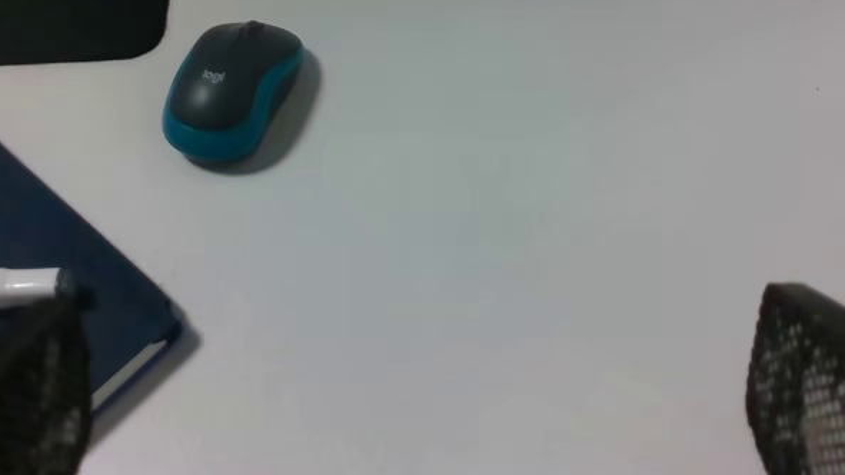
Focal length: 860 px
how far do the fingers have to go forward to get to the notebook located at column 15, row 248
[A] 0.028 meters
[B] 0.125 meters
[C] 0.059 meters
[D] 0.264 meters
[D]
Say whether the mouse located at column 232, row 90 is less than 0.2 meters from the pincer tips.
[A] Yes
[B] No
[B]
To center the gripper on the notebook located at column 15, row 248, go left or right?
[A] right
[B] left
[B]
